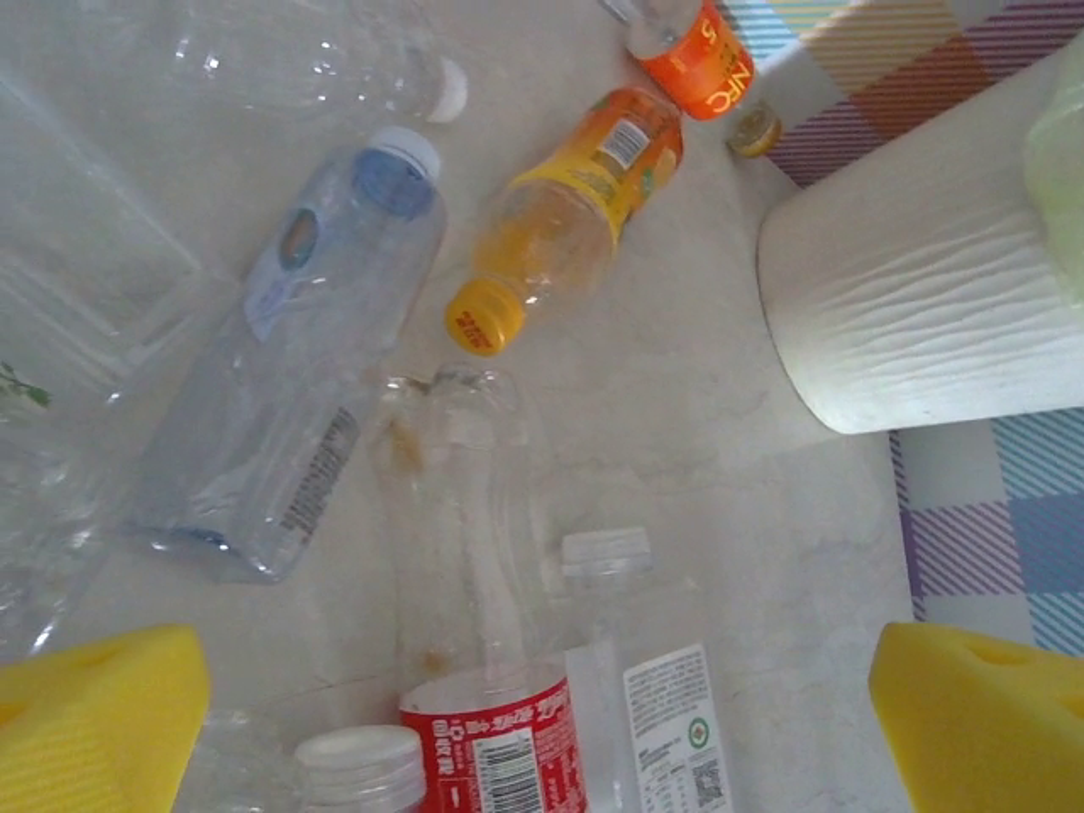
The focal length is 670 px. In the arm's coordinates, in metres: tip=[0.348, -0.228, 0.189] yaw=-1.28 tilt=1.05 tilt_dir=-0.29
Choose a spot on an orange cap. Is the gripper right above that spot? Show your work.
Orange cap: at (486, 314)
Spot straight below the gripper: (163, 659)
Error right in the picture ≈ 0.086 m
Error up in the picture ≈ 0.133 m
Picture right, in the arm's axes = (cos(yaw), sin(yaw)) = (cos(-1.28), sin(-1.28)) = (0.287, -0.958)
Picture up, in the arm's axes = (-sin(yaw), cos(yaw)) = (0.958, 0.287)
Move = error right × picture right + error up × picture up = 0.086 × (0.287, -0.958) + 0.133 × (0.958, 0.287) = (0.152, -0.044) m
Target = tip + move = (0.348, -0.228) + (0.152, -0.044) = (0.500, -0.272) m
Length of the move = √(0.152² + (-0.044)²) = 0.158 m
Lined up (within 0.02 m)? 0.158 ≥ 0.02, so no
